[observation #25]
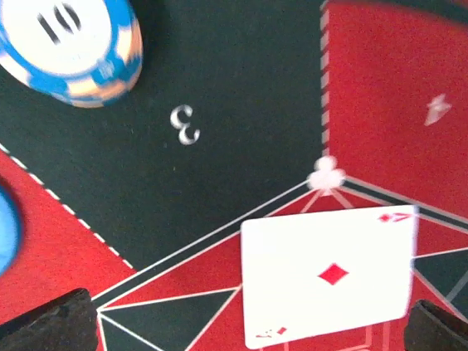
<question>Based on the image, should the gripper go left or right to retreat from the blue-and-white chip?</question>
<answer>right</answer>
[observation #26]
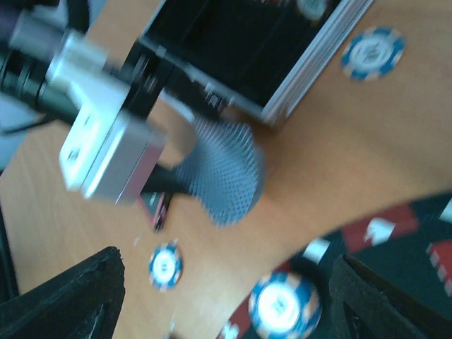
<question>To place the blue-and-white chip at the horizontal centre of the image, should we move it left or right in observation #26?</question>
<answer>left</answer>
